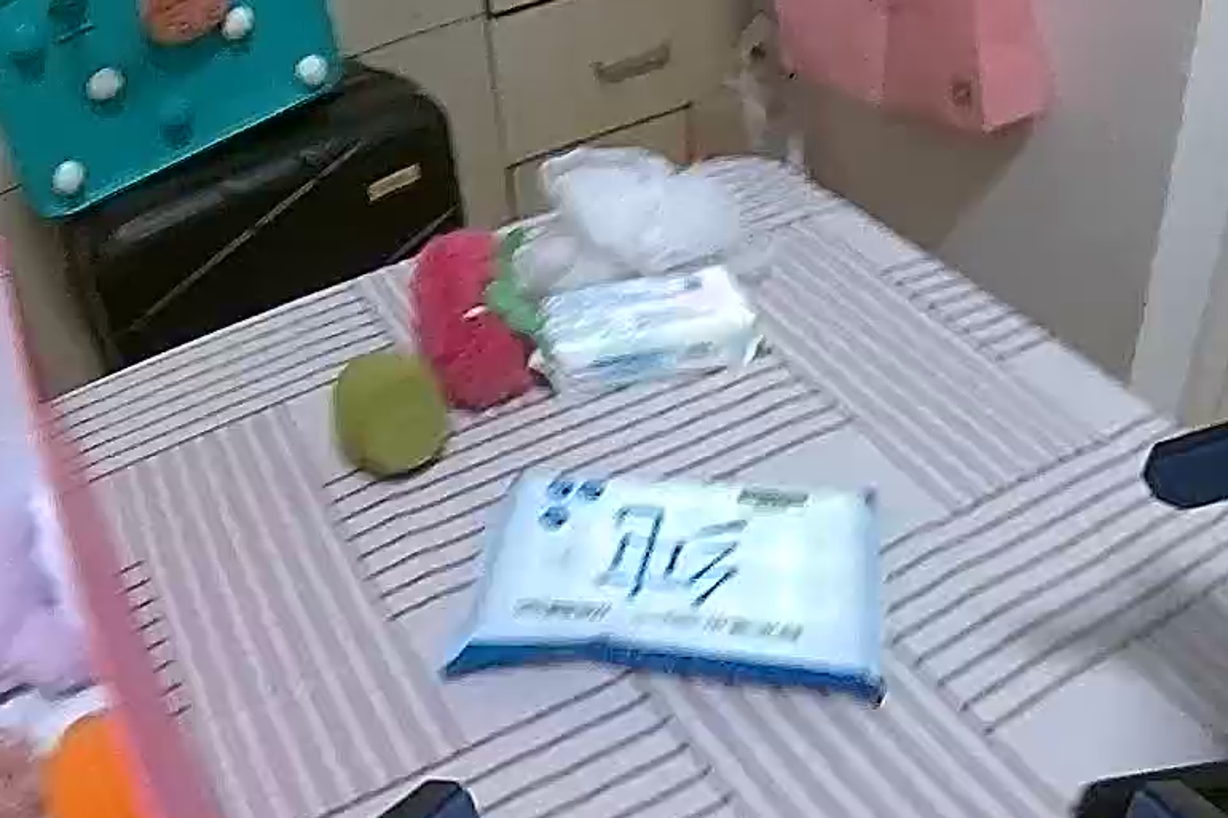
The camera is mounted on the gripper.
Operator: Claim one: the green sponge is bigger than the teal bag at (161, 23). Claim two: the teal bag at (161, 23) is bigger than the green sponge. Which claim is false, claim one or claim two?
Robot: Claim one.
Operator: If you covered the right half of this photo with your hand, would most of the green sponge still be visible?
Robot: Yes.
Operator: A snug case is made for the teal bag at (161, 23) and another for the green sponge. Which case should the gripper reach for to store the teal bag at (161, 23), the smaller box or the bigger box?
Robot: The bigger box.
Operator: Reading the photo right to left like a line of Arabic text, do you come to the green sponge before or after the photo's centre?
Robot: After.
